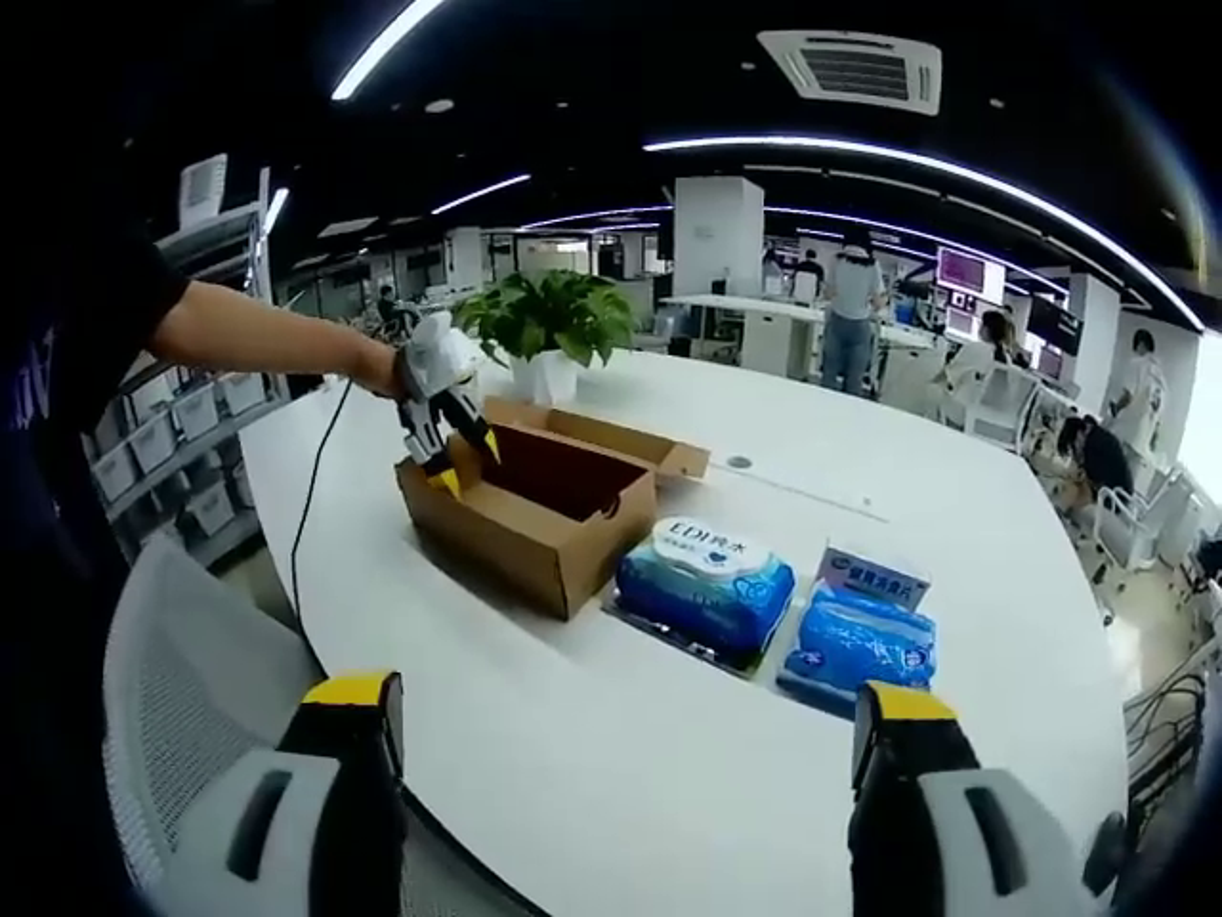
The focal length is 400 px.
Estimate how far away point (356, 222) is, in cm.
395.8
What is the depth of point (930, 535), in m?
0.450
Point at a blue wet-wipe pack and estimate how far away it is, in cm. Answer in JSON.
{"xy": [701, 581], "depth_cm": 32.1}
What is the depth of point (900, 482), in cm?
57.1
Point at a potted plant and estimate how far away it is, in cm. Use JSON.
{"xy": [569, 316], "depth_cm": 73.5}
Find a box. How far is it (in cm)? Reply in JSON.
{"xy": [548, 516], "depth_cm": 50.0}
